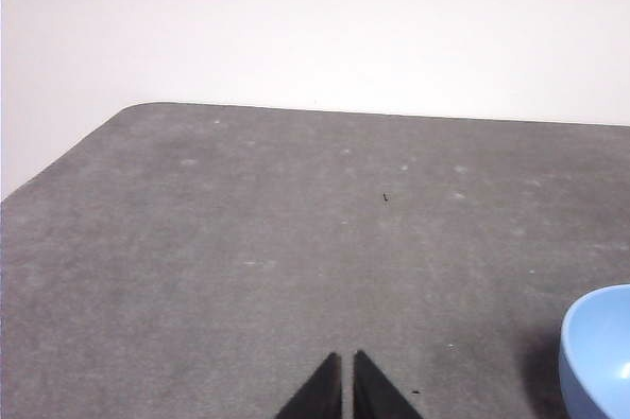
Ignoring sideways offset, the bowl @ column 619, row 346 is ahead of the fingertips along the gripper's pointing direction by 6 inches.
To center on the bowl @ column 619, row 346, the arm must translate right.
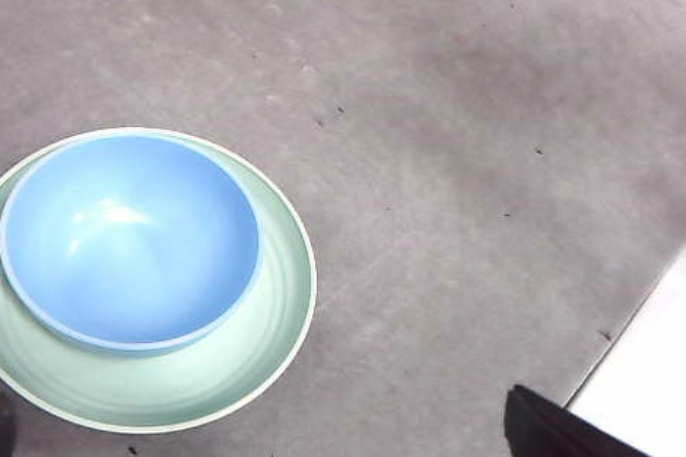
Ignoring sideways offset, the plate @ column 189, row 386 is ahead of the fingertips along the gripper's pointing direction by 8 inches.
To center on the plate @ column 189, row 386, the arm must translate left.
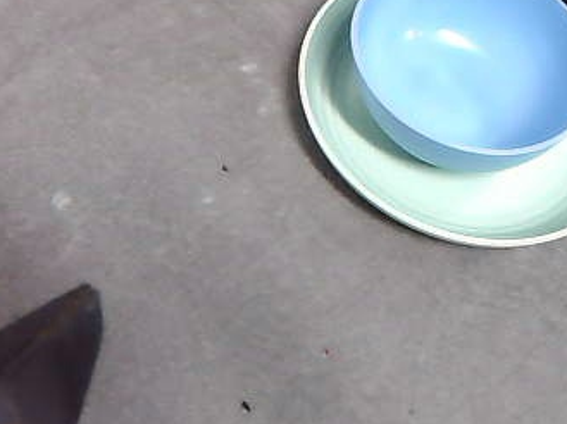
Ignoring sideways offset, the plate @ column 540, row 200 is ahead of the fingertips along the gripper's pointing direction by 11 inches.
To center on the bowl @ column 478, row 69, the arm must translate right.
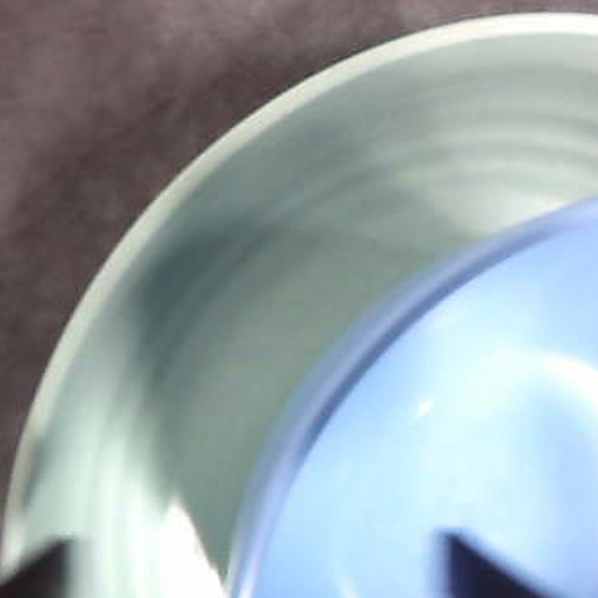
Ignoring sideways offset, the bowl @ column 456, row 132 is ahead of the fingertips along the gripper's pointing direction by 2 inches.
To center on the bowl @ column 456, row 132, the arm must translate right.
